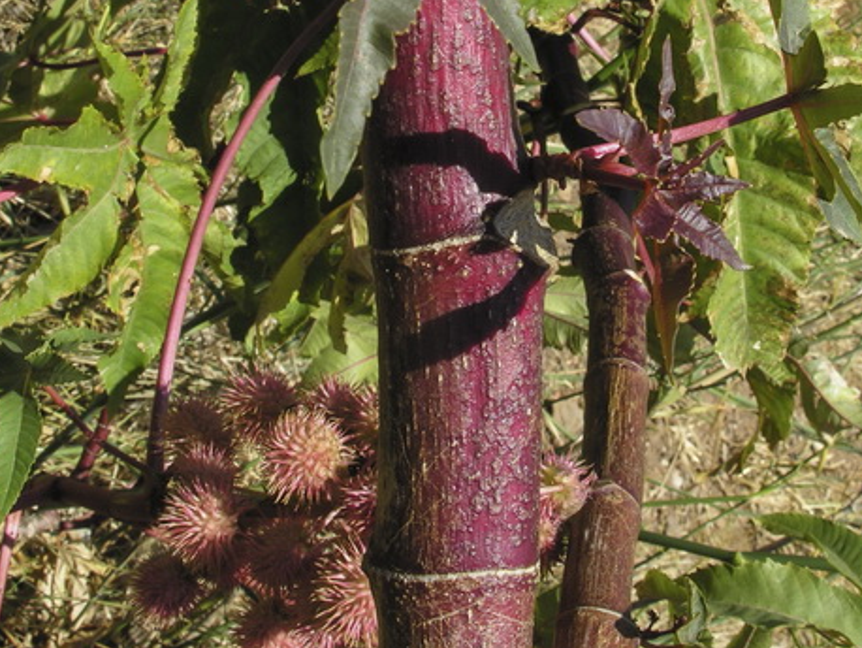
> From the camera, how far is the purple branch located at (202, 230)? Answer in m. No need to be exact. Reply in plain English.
Somewhere near 0.54 m.
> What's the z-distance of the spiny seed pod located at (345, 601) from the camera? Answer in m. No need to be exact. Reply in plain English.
It's 0.48 m away.
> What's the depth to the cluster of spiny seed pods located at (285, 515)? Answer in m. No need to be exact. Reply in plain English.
It's roughly 0.51 m from the lens.
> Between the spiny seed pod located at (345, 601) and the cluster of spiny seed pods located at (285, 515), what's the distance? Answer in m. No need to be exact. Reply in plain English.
They're about 0.04 m apart.
